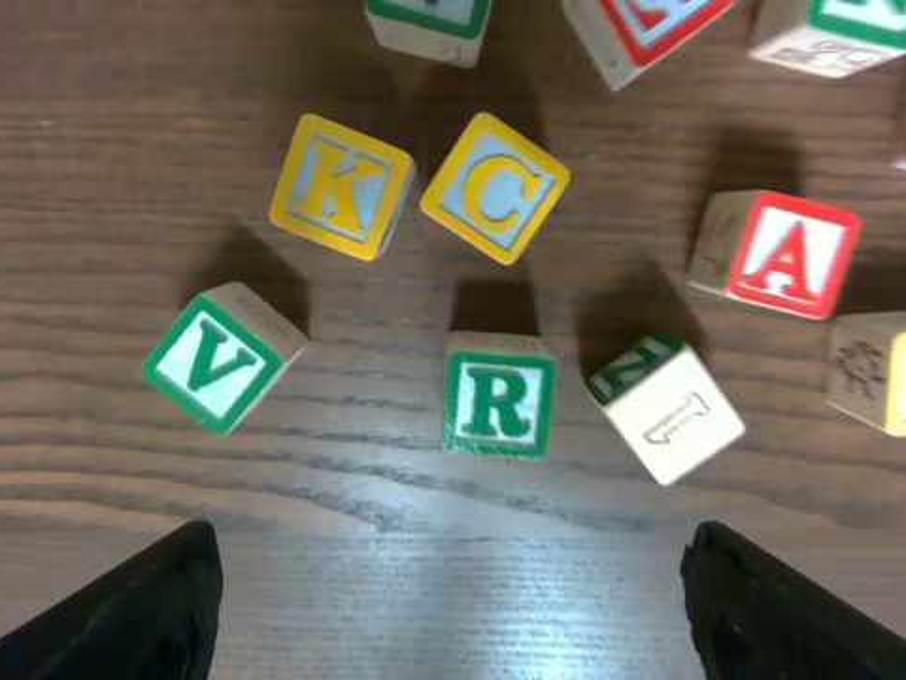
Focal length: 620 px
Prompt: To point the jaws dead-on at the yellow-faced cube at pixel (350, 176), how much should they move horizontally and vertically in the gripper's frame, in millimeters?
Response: 25 mm left, 41 mm up.

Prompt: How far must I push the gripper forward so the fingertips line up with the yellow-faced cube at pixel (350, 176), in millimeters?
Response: 90 mm.

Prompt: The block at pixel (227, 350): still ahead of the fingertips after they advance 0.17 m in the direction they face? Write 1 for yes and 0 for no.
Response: 0

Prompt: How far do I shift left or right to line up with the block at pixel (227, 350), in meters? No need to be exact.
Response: 0.06 m left.

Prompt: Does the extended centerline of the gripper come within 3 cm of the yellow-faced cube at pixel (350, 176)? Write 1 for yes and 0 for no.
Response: 0

